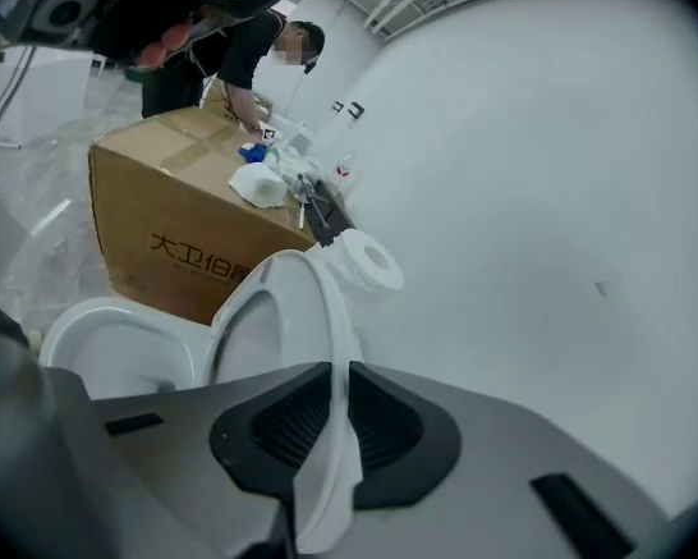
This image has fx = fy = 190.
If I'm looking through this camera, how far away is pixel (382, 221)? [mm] 590 millimetres
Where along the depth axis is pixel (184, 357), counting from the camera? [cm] 31.8 centimetres
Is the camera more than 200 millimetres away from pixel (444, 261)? Yep
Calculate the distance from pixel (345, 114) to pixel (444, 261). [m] 2.017 metres
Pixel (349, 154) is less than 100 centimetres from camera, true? Yep
